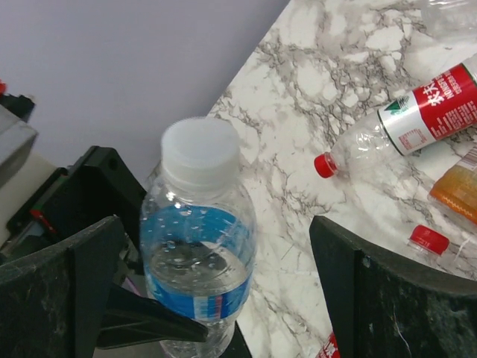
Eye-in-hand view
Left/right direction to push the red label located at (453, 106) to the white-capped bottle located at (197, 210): left.
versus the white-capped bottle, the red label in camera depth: farther
